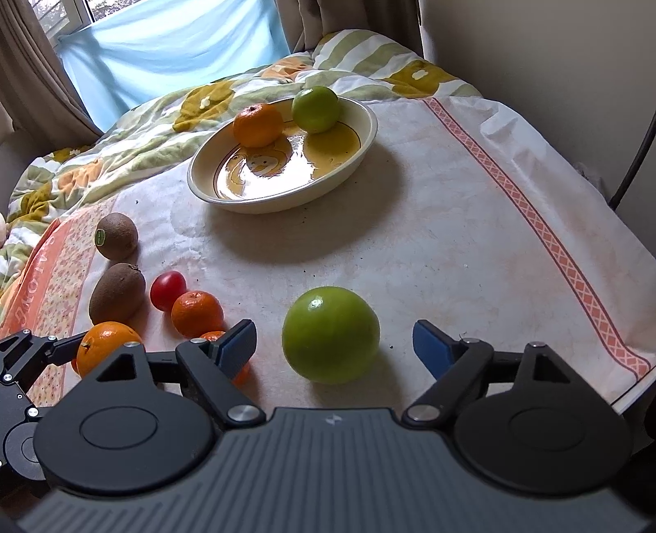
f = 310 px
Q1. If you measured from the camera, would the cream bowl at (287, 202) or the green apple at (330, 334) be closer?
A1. green apple

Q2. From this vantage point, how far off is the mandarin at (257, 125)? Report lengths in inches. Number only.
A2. 12.1

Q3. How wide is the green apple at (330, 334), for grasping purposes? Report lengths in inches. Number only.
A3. 1.6

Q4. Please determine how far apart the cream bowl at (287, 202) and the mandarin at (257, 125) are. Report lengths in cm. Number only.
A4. 13.0

